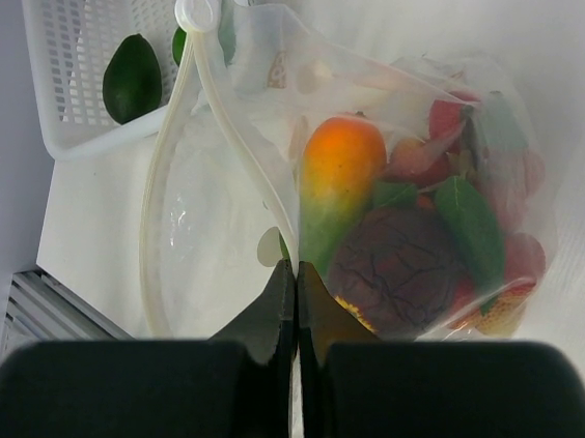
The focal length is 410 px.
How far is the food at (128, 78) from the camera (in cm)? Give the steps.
Actual size: about 6.4 cm
Opposite edges: (103, 89), (158, 66)
Size in the image = sqrt((158 - 103)^2 + (89 - 66)^2) = 60 px
Depth = focal length * actual size / size in the image = 410 * 6.4 / 60 = 43.7 cm
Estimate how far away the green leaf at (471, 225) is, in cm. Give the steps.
Actual size: about 6.6 cm
Opposite edges: (449, 178), (500, 284)
Size in the image = sqrt((500 - 449)^2 + (284 - 178)^2) = 118 px
Depth = focal length * actual size / size in the image = 410 * 6.6 / 118 = 22.9 cm
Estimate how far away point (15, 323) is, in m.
0.647
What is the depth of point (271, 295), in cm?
10.7
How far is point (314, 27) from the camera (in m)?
0.373
